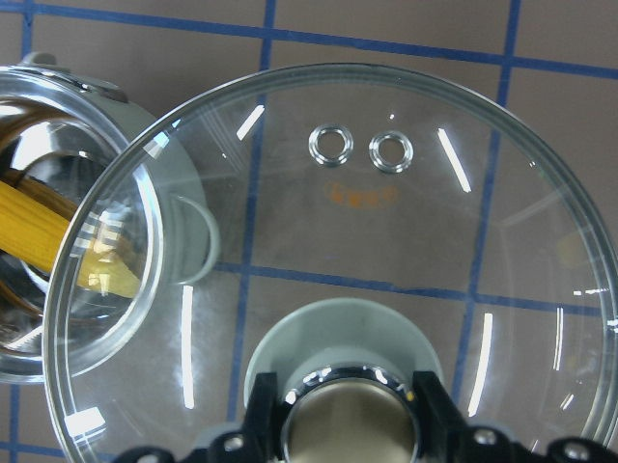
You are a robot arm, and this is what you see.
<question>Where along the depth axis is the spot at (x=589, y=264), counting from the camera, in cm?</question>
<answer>about 18.8 centimetres</answer>
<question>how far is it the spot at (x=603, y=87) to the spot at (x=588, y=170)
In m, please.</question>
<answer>about 0.082 metres</answer>
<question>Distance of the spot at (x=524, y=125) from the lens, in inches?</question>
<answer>about 6.9 inches</answer>
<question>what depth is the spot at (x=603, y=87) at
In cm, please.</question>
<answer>about 43.9 centimetres</answer>
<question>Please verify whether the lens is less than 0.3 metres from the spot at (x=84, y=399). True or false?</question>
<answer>true</answer>
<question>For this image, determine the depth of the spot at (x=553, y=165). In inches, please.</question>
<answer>about 7.1 inches</answer>
